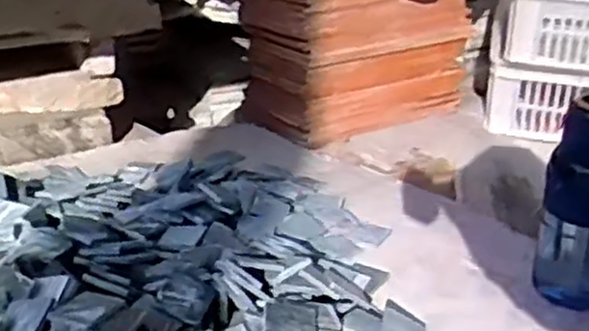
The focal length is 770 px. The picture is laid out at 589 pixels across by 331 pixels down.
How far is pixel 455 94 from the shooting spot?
1467mm

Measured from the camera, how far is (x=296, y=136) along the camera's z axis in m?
1.466

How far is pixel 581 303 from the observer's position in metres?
0.815

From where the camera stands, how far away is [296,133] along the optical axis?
4.810ft

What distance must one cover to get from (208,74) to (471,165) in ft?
3.209

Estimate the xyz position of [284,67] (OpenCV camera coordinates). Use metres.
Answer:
(-0.019, -0.191, 1.496)

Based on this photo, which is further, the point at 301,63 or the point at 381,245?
the point at 301,63

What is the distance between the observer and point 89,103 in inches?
55.16

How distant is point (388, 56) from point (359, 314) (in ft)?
2.384

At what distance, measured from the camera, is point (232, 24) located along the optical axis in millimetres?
2003

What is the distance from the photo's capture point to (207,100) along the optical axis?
207.4 centimetres

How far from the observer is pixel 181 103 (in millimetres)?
2060

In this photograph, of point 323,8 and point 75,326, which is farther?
point 323,8

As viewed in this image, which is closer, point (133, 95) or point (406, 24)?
point (406, 24)

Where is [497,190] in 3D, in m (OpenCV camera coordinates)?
(0.341, 0.042, 1.275)

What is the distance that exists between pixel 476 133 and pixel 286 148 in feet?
1.159

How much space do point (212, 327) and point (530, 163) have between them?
73.5 cm

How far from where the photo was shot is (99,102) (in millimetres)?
1415

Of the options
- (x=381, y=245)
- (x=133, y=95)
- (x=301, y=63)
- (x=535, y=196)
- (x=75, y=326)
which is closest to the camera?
(x=75, y=326)

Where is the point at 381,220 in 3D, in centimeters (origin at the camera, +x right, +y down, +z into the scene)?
(11.9, 7.6, 105.0)

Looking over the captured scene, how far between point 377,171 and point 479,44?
81.6 cm

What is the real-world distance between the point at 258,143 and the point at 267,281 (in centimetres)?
64.7

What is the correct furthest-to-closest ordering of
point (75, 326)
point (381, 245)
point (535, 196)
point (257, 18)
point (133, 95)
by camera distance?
point (133, 95) > point (257, 18) > point (535, 196) > point (381, 245) > point (75, 326)
